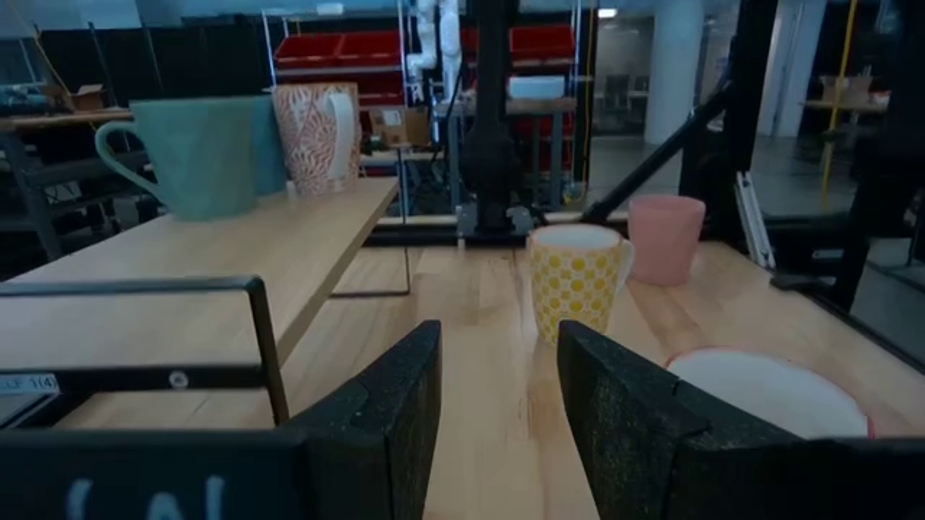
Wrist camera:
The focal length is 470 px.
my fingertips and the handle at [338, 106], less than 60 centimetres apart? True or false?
true

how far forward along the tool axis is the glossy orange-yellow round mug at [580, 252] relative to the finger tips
roughly 11.8 inches

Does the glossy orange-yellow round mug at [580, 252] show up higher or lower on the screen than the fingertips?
higher

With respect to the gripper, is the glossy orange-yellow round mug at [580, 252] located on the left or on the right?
right

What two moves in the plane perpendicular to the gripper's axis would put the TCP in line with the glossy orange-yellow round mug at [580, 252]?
3.6 inches right; 3.0 inches down

